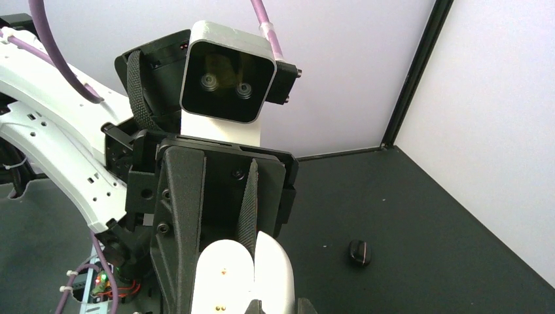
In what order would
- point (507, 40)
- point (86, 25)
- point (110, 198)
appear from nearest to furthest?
point (110, 198) < point (86, 25) < point (507, 40)

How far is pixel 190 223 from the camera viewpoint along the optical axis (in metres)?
0.12

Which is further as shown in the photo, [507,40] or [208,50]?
[507,40]

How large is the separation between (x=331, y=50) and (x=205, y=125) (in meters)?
0.61

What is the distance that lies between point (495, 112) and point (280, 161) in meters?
0.68

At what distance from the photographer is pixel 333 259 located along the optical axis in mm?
559

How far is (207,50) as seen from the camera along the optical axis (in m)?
0.14

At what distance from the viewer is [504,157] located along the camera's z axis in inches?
24.25

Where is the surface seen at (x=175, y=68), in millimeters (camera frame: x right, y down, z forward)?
(-70, -64, 200)

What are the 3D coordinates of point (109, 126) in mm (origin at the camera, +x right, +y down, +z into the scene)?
(-158, -30, 270)

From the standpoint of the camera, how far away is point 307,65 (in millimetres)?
696

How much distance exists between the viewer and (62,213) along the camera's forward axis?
58.2cm

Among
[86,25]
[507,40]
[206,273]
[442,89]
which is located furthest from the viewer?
[442,89]

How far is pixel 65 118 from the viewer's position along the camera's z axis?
0.29 meters

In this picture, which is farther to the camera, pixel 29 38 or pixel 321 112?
pixel 321 112

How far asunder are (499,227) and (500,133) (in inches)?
8.60

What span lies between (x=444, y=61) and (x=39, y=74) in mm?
827

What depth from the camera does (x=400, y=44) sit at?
75.2cm

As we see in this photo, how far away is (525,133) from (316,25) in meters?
0.49

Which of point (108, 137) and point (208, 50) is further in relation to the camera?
point (108, 137)

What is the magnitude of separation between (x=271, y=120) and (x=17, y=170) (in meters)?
0.58

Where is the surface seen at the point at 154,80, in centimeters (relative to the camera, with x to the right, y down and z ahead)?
(-8.6, -5.5, 20.1)

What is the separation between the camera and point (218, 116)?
0.16 meters
